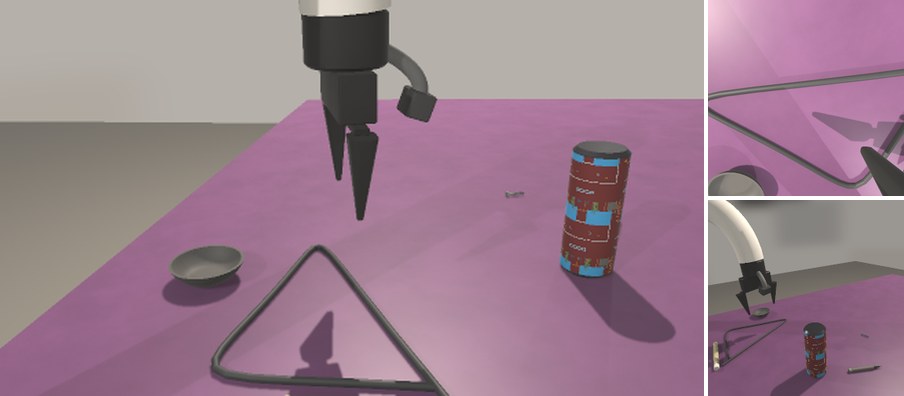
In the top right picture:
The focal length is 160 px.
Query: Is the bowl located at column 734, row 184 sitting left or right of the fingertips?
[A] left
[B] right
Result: A
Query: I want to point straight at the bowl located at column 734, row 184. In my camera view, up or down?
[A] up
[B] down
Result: B
